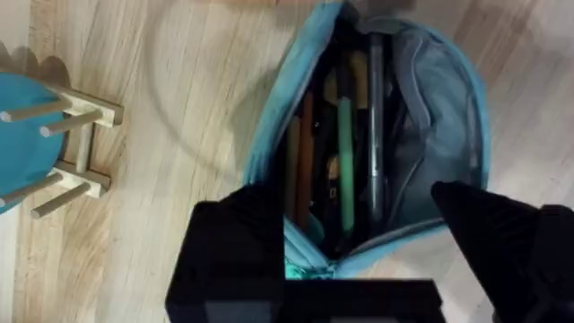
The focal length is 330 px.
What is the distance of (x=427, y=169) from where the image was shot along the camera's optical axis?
209 millimetres

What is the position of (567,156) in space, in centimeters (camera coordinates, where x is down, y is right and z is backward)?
(-0.7, 23.2, -26.8)

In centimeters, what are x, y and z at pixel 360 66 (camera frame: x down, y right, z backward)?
(-6.8, 5.3, -22.6)

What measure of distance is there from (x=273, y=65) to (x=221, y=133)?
0.072 meters

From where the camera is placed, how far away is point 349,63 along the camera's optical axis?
226 millimetres

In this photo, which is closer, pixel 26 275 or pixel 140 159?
pixel 140 159

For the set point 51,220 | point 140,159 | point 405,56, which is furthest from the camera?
point 51,220

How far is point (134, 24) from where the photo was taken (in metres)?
0.256

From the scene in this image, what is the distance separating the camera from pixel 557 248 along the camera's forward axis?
0.145 metres

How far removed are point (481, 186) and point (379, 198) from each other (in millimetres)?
67

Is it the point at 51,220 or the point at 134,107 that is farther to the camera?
the point at 51,220

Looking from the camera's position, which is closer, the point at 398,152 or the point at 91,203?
the point at 398,152

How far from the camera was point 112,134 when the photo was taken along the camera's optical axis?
0.287 meters

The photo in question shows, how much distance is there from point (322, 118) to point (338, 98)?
0.020 m

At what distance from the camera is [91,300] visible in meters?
0.349

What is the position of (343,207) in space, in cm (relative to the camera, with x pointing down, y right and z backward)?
(3.3, 4.5, -24.9)

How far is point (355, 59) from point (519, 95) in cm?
13.9

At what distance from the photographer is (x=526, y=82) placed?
9.91 inches

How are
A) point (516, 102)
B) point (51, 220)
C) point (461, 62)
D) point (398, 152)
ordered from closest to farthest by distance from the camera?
point (461, 62) < point (398, 152) < point (516, 102) < point (51, 220)

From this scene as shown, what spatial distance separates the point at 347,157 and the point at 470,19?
5.36 inches

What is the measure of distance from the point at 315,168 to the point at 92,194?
0.649 feet

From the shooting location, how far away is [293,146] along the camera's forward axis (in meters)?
0.239

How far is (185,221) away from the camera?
310 mm
